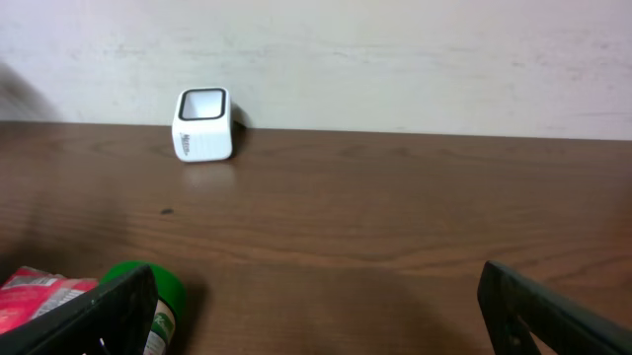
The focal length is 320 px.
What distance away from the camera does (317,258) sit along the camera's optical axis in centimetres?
32.8

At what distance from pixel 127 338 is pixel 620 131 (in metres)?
0.762

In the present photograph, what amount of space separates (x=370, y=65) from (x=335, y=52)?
64 millimetres

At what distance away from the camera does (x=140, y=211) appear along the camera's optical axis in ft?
1.310

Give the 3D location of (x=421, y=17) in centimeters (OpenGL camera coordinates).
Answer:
(16.9, 24.9, -49.7)

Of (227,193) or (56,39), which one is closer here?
(227,193)

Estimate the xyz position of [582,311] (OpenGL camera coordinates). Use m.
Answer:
(0.054, -0.027, -0.064)

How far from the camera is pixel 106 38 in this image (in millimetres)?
566

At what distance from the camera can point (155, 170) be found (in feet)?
1.606

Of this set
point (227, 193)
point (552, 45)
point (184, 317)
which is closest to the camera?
point (184, 317)

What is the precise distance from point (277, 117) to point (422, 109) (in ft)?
0.869

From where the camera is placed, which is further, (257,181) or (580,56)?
(580,56)

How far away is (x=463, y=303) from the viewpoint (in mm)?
281

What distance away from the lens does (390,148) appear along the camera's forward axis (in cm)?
54.3

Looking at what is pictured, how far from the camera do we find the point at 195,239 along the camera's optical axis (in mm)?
355

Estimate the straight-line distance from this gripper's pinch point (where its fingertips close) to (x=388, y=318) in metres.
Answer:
0.205

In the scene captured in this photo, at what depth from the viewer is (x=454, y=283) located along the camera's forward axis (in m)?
0.299

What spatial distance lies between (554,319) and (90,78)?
0.755 meters

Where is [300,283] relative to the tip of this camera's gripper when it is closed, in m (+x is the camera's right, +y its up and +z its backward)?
(-0.012, -0.067, -0.208)

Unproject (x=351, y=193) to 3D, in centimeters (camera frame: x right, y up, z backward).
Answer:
(5.1, -2.4, -42.8)

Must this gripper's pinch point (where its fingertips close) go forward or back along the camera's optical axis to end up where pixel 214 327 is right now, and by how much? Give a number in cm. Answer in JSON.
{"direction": "forward", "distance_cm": 16.8}

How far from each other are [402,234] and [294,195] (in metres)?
0.146

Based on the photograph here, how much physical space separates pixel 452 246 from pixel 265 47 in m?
0.427

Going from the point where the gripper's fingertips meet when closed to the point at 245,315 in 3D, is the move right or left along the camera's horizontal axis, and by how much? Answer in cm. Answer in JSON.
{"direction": "left", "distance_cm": 5.8}

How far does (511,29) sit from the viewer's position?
493 mm

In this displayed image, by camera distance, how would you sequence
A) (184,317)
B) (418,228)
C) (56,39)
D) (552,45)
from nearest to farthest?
1. (184,317)
2. (418,228)
3. (552,45)
4. (56,39)

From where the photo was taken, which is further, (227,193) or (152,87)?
(152,87)
